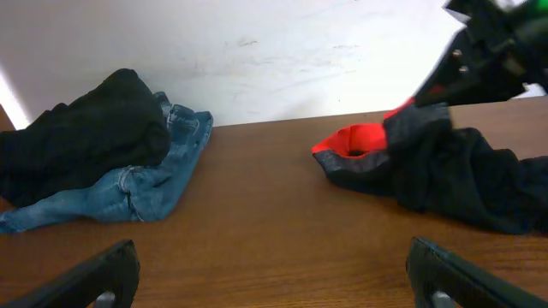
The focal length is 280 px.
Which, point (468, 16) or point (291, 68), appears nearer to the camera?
point (468, 16)

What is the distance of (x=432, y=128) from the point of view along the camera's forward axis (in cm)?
30.4

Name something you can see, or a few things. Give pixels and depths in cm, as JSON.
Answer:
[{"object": "white wall", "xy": [282, 51], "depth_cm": 55.6}]

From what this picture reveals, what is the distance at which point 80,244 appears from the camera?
33.8 cm

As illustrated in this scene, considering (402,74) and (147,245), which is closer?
(147,245)

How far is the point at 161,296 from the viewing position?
0.877 ft

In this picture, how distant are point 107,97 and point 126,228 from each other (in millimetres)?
227

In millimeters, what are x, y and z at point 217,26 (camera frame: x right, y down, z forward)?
(-111, -246, 528)

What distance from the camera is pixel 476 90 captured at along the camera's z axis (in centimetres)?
25.0

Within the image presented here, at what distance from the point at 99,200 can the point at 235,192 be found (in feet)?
0.57

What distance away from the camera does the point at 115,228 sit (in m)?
0.36

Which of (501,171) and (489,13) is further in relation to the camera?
(501,171)

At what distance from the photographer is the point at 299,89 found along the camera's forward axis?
594 millimetres

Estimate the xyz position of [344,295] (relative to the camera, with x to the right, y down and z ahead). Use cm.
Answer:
(6.4, 13.0, 25.5)

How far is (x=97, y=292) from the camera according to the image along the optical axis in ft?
0.24

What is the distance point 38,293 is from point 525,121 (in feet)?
2.34

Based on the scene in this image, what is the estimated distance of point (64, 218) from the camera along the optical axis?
0.37 meters

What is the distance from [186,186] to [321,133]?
276 mm
